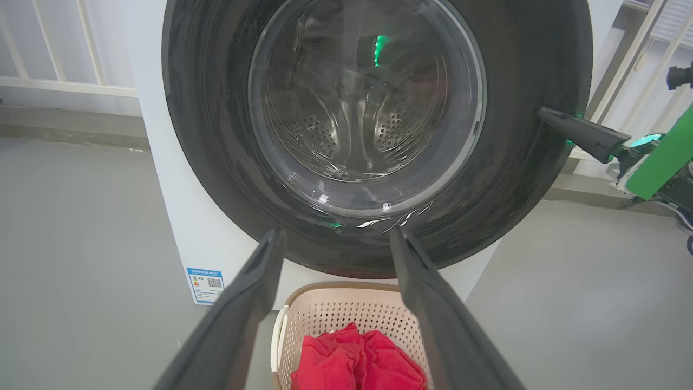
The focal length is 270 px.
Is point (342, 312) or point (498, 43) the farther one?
point (342, 312)

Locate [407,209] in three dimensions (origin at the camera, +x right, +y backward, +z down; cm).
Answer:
(9.8, -41.6, 3.1)

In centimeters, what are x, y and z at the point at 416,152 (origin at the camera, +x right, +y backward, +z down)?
(11.1, -41.3, -5.9)

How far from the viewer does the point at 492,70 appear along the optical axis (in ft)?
1.00

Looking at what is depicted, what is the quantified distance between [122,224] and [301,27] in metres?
0.82

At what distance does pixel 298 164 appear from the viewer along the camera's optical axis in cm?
42.0

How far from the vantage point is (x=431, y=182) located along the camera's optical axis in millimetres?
403

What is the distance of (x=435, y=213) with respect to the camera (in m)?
0.40

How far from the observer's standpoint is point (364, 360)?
40.7 centimetres

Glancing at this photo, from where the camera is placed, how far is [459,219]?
386mm

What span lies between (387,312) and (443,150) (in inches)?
13.59

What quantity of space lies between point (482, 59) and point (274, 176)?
0.32 metres

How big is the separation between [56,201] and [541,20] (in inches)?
49.79

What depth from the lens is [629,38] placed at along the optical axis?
1.08 meters

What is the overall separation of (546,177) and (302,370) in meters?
0.42

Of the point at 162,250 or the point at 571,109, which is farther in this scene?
the point at 162,250

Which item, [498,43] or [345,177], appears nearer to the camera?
[498,43]

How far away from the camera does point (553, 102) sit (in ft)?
0.95

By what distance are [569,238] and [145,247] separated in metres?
1.46

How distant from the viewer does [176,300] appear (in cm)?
58.0

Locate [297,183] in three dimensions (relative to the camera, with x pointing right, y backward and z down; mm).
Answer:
(-77, -417, -10)

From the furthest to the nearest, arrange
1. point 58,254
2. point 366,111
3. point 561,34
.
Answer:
point 58,254
point 366,111
point 561,34

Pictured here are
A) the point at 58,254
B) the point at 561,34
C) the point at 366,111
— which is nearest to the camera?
the point at 561,34
